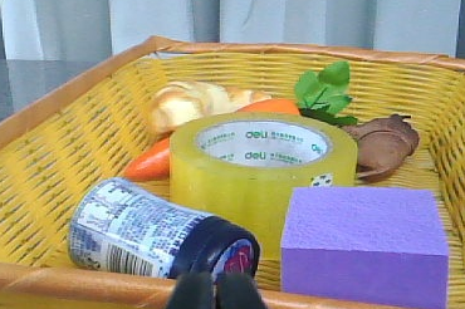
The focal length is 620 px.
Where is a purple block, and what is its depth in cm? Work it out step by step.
Location: (358, 244)
Opposite edges: (282, 238), (447, 251)
Span in the image = √((447 - 282)² + (251 - 238)²) = 166 px
Actual span ≈ 6.0 cm
Depth = focal length · actual span / span in the image = 620 · 6.0 / 166 = 22.4 cm
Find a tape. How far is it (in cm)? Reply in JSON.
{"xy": [233, 185], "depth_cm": 32.0}
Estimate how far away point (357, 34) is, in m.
0.740
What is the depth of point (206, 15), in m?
0.750
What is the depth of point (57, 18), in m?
0.777
